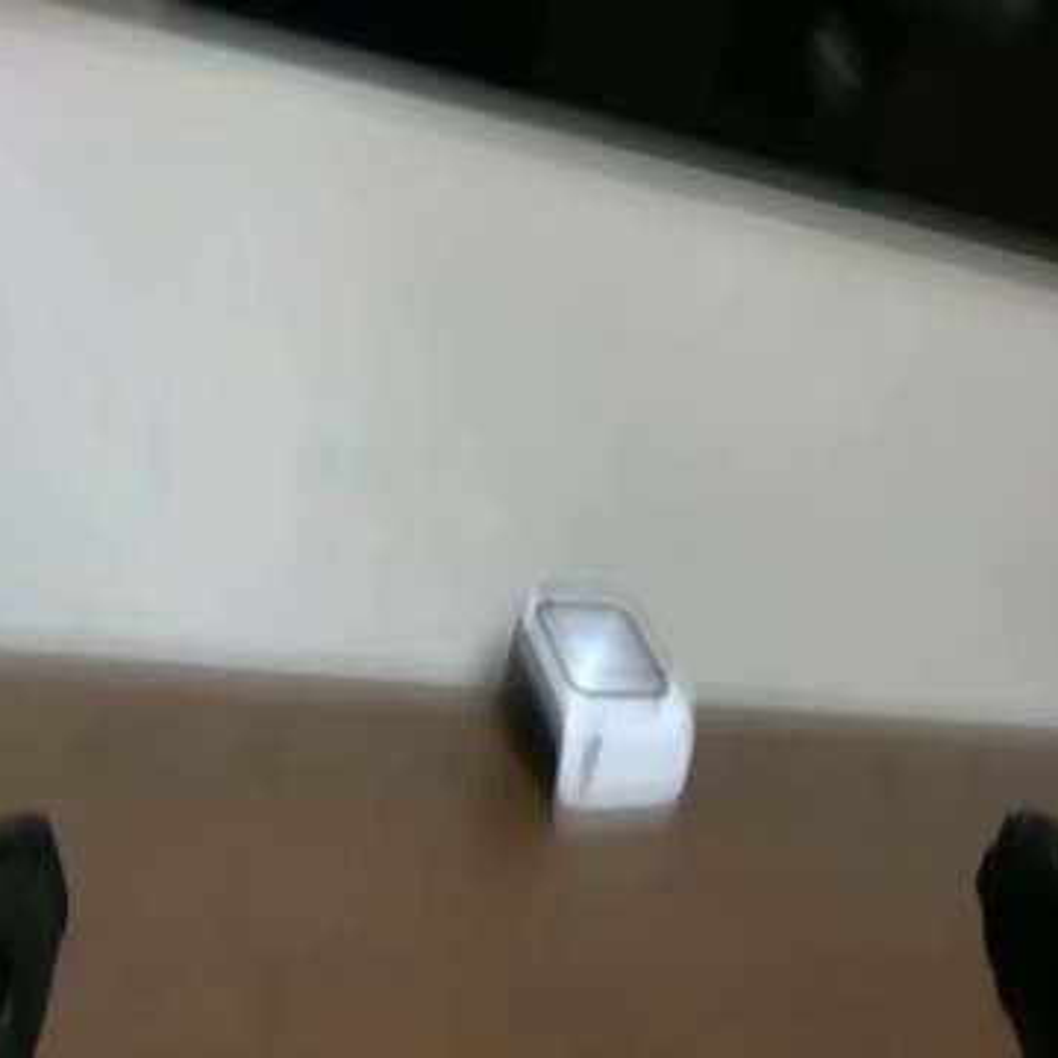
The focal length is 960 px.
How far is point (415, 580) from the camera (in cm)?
64.5
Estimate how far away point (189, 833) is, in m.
0.46
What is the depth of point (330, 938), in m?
0.41
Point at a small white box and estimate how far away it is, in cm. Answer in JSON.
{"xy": [603, 686], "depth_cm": 56.7}
